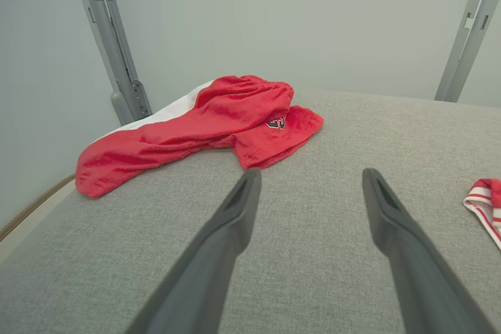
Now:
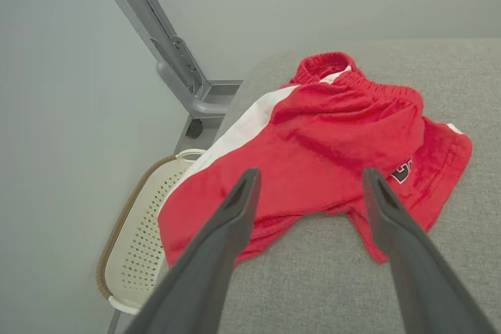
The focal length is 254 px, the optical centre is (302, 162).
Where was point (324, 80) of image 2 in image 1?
[235, 76]
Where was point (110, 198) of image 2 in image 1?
[27, 187]
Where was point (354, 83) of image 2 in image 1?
[253, 79]
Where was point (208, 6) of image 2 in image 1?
[173, 61]
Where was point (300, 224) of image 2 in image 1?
[197, 155]
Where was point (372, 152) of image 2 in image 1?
[253, 106]
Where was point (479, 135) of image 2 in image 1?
[333, 122]
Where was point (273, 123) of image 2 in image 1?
[196, 106]
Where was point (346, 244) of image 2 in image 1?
[227, 164]
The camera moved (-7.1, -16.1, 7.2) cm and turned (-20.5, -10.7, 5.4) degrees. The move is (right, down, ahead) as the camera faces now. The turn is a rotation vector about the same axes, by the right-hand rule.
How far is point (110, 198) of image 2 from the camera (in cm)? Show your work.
In image 1: (27, 187)
Lens distortion: too large to triangulate
Depth by eye ≈ 48.9 cm
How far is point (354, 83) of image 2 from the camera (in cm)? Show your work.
In image 1: (253, 79)
Lens distortion: small
With the camera's turn undone = (253, 79) rotated by (20.5, 10.7, -5.4) degrees = (283, -33)
Disparity in y = -33 - 83 = -116 px
Pixels from centre = -33 - 162 = -195 px
Depth = (focal length * move down - pixels from centre * move ahead) / disparity = (254 * (-16.1) - (-195) * 7.2) / (-116) = (-4089.4 - (-1404)) / (-116) = -2685.4 / (-116) = 23.2 cm
